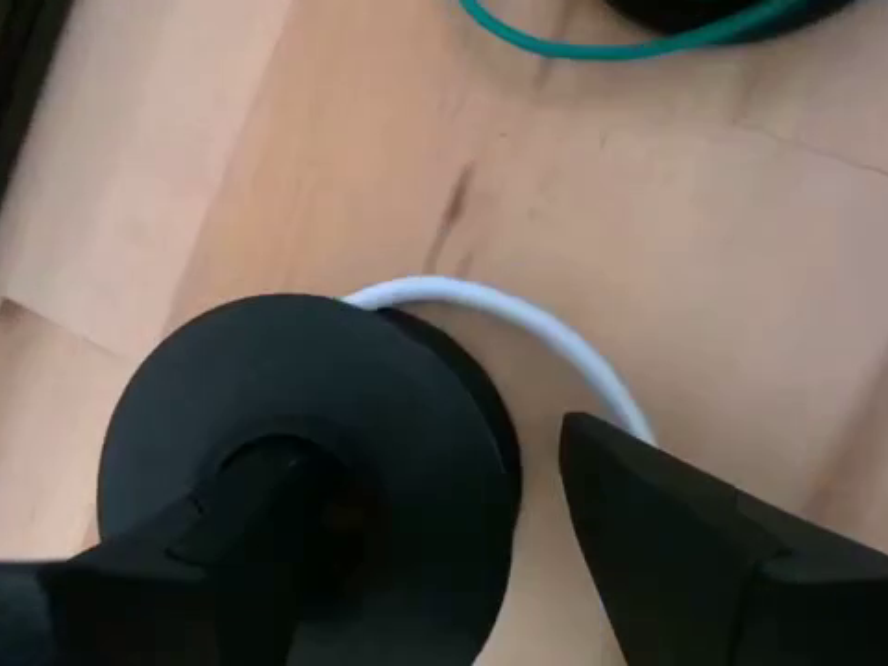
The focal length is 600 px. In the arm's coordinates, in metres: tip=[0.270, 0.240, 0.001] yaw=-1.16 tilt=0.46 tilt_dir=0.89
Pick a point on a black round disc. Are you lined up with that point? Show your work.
Black round disc: at (300, 367)
Where the gripper would land: (452, 443)
Offset right in the image ≈ -0.018 m
Offset up in the image ≈ 0.013 m
Image right, in the arm's axes = (cos(yaw), sin(yaw)) = (cos(-1.16), sin(-1.16)) = (0.399, -0.917)
Image up, in the arm's axes = (-sin(yaw), cos(yaw)) = (0.917, 0.399)
Move = offset right × image right + offset up × image up = -0.018 × (0.399, -0.917) + 0.013 × (0.917, 0.399) = (0.005, 0.022) m
Goal = tip + move = (0.270, 0.240) + (0.005, 0.022) = (0.275, 0.262) m
Length of the move = √(0.005² + 0.022²) = 0.023 m
Lined up (within 0.02 m)? 0.023 ≥ 0.02, so no
